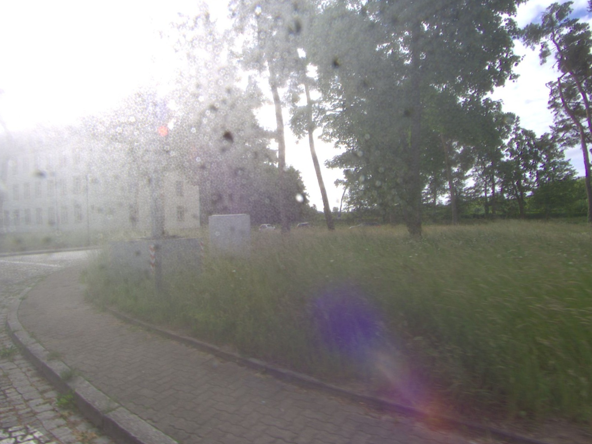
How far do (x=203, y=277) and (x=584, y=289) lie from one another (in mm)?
4908

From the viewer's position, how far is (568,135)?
45.5 meters

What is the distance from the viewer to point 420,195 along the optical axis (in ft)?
56.5

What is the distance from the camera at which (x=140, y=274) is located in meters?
6.87

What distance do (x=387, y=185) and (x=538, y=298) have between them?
16794mm

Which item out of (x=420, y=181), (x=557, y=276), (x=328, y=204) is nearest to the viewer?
(x=557, y=276)

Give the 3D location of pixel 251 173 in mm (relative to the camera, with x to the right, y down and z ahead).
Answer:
(-3086, -3188, 25477)

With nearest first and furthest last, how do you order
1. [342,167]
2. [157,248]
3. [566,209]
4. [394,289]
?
[394,289], [157,248], [342,167], [566,209]

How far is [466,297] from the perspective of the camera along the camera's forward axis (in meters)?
4.20

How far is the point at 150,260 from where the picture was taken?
6936 millimetres

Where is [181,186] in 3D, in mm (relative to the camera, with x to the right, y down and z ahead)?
(-17051, -5075, 54412)

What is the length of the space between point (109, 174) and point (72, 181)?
648 centimetres

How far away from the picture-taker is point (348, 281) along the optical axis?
5064 millimetres

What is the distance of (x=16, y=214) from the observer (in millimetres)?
52243

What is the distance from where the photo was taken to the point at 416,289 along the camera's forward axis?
3.78 m

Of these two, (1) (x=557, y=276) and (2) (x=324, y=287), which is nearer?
(1) (x=557, y=276)

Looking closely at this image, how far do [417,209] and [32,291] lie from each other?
14781 millimetres

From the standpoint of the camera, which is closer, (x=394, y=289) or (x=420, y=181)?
(x=394, y=289)

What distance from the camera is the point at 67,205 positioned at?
4648 centimetres

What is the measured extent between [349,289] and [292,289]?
85 cm

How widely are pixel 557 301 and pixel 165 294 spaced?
499 centimetres

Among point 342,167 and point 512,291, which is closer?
point 512,291

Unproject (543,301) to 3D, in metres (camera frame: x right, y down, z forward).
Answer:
(2.25, 0.70, 3.56)
